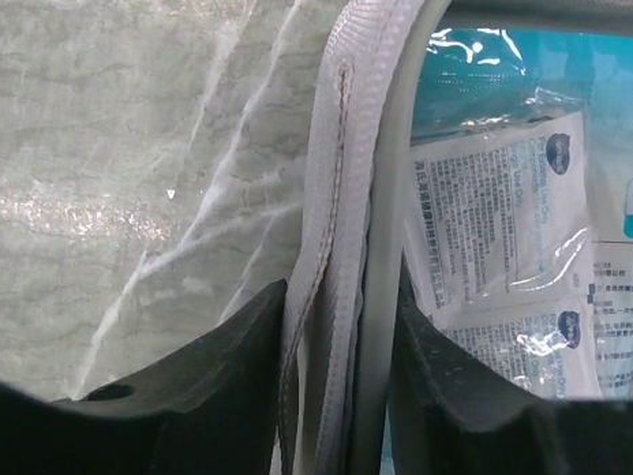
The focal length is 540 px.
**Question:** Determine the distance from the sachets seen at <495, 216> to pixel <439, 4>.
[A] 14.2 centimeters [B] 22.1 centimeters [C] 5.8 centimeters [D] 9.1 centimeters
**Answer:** C

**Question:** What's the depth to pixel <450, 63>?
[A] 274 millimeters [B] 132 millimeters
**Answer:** B

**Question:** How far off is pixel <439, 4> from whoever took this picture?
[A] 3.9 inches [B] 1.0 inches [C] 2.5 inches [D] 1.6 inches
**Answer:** A

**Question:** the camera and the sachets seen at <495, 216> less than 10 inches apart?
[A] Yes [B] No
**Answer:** A

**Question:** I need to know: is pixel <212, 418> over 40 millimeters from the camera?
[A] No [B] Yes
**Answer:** B

